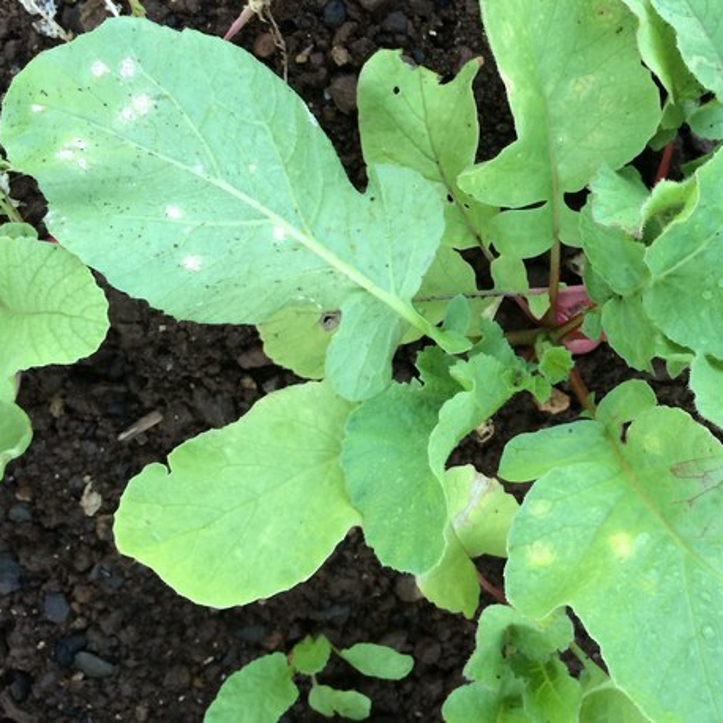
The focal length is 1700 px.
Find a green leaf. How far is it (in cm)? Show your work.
Position in the image: (218, 188)
Endpoints: (19, 74), (436, 333)
Size in the image = sqrt((436 - 19)^2 + (333 - 74)^2) = 491 px
True size ≈ 12.0 cm
Depth = focal length * true size / size in the image = 1700 * 12.0 / 491 = 41.5 cm
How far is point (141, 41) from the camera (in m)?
0.408
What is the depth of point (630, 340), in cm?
44.0
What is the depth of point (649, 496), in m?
0.424
